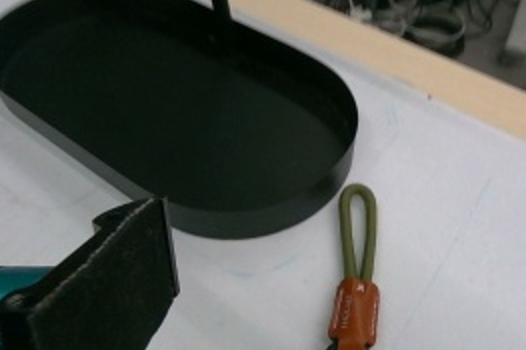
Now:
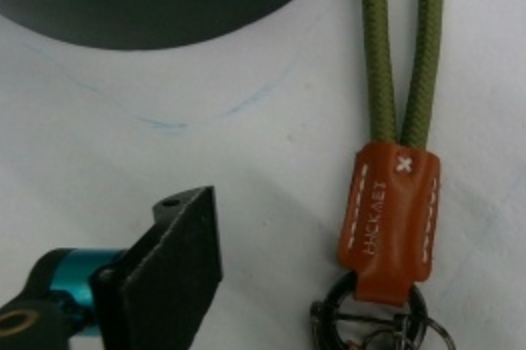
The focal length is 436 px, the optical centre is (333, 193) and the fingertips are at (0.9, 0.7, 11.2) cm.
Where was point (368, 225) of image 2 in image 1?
[343, 314]
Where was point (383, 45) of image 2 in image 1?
[349, 236]
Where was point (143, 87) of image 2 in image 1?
[231, 256]
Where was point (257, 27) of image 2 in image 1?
[289, 231]
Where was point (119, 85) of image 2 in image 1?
[218, 255]
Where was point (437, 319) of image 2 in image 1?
out of view
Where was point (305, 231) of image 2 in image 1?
[310, 327]
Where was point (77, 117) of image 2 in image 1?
[195, 269]
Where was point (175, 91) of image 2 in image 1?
[247, 258]
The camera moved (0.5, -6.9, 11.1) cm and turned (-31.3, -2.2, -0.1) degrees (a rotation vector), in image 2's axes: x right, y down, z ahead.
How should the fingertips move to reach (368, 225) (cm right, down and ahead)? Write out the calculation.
In image 1: (343, 314)
Lens distortion: small
Corrected for the turn = (343, 314) rotated by (31.3, 2.2, 0.1) degrees = (360, 70)
Parallax in y = 70 − 225 = -155 px
Pixels from centre = 70 − 193 = -123 px
Depth = (focal length × move down − pixels from centre × move ahead) / parallax = (436 × (-6.9) − (-123) × 11.1) / (-155) = (-3008.4 − (-1365.3)) / (-155) = -1643.1 / (-155) = 10.6 cm
Right of the camera = (x − centre x) × depth / focal length = (368 − 333) × 10.6 / 436 = 0.9 cm
Down from the camera = (y − centre y) × depth / focal length = (225 − 193) × 10.6 / 436 = 0.8 cm
From the fingertips = (right, down, depth) − fingertips = (0.9, 0.8, 10.6) − (0.9, 0.7, 11.2) = (0.0, 0.1, -0.6) cm
Would the fingertips close on that exact spot? yes
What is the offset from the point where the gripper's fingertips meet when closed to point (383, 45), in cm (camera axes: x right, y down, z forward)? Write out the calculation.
In image 1: (349, 236)
Lens distortion: small
Corrected for the turn = (349, 236) rotated by (31.3, 2.2, 0.1) degrees = (369, -17)
Parallax in y = -17 − 45 = -62 px
Pixels from centre = -17 − 193 = -210 px
Depth = (focal length × move down − pixels from centre × move ahead) / parallax = (436 × (-6.9) − (-210) × 11.1) / (-62) = (-3008.4 − (-2331)) / (-62) = -677.4 / (-62) = 10.9 cm
Right of the camera = (x − centre x) × depth / focal length = (383 − 333) × 10.9 / 436 = 1.2 cm
Down from the camera = (y − centre y) × depth / focal length = (45 − 193) × 10.9 / 436 = -3.7 cm
From the fingertips = (right, down, depth) − fingertips = (1.2, -3.7, 10.9) − (0.9, 0.7, 11.2) = (0.3, -4.4, -0.3) cm
Would the fingertips close on that exact spot? no
